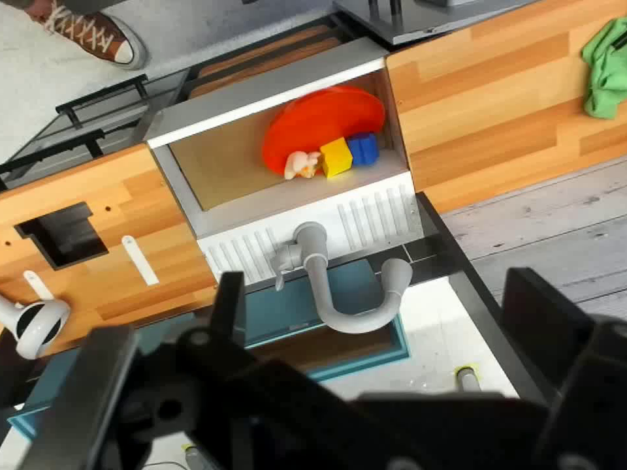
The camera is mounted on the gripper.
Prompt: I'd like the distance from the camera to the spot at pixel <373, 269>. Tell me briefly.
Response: It's 70.5 centimeters away.

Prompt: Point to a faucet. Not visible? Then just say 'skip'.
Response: <319, 283>

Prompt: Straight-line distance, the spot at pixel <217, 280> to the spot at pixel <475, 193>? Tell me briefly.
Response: Estimated: 42.0 centimeters.

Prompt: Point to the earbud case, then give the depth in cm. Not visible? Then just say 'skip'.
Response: skip

